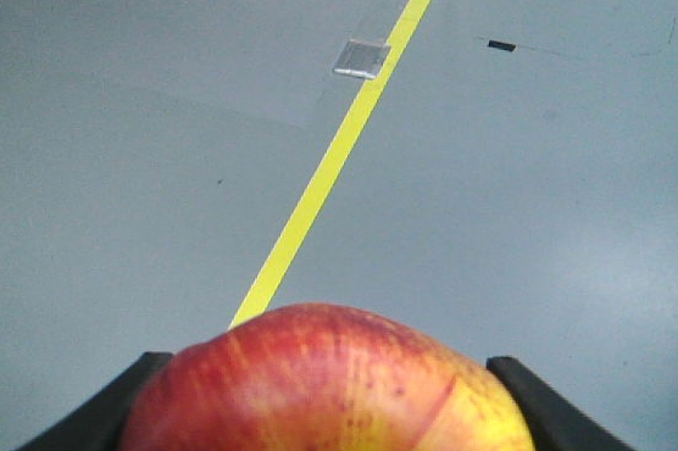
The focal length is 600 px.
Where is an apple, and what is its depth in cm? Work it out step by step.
Pixel: (322, 432)
Opposite edges: (123, 431), (527, 431)
Apparent size = 527 - 123 = 404 px
True size ≈ 6.2 cm
Distance = focal length · true size / apparent size = 600 · 6.2 / 404 = 9.2 cm
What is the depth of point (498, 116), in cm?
138.5
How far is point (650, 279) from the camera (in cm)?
113.0
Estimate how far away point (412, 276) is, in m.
1.23
